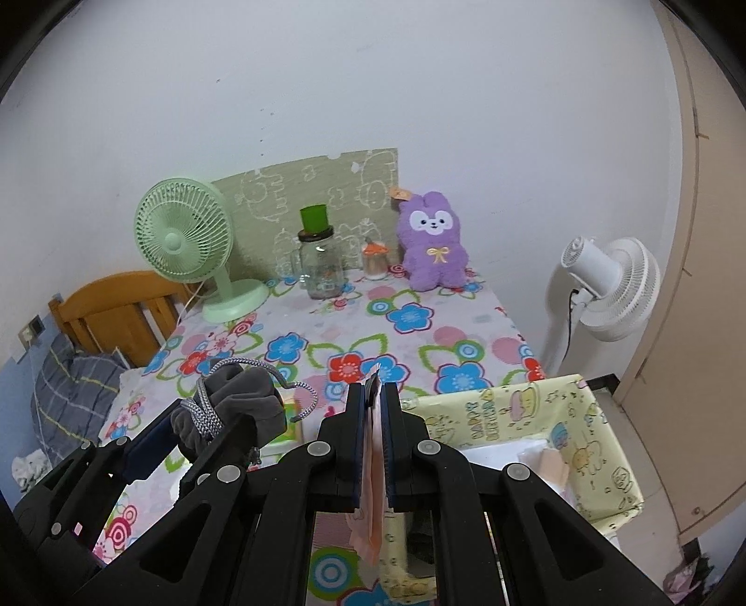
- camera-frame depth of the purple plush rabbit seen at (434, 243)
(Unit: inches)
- 21.5in
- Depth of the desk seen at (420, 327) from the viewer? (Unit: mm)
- 478mm
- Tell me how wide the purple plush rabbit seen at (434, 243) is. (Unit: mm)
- 132mm
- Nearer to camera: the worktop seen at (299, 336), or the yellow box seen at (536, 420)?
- the yellow box
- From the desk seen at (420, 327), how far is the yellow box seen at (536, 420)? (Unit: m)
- 0.266m
